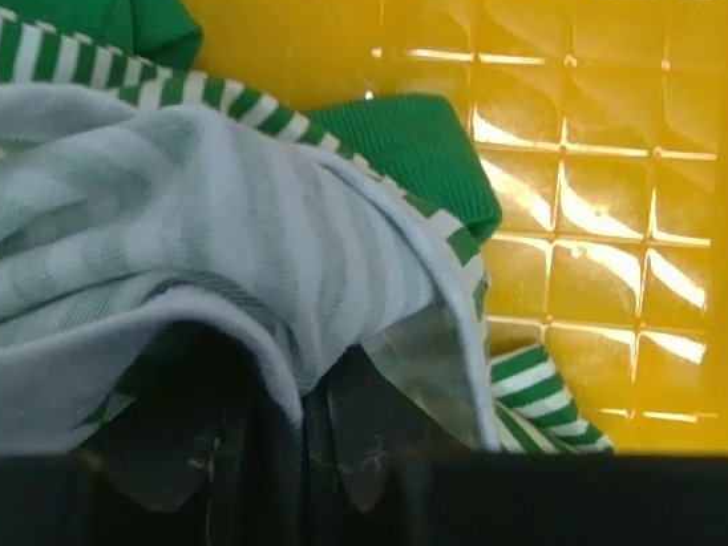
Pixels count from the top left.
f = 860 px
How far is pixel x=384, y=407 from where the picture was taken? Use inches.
roughly 3.8 in
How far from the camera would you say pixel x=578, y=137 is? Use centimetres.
roughly 25.8 cm
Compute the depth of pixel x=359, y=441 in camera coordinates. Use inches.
roughly 3.4 in
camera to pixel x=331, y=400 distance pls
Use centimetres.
roughly 10.0 cm
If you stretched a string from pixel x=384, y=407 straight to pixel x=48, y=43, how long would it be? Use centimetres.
roughly 13.3 cm
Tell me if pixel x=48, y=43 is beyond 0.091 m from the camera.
yes
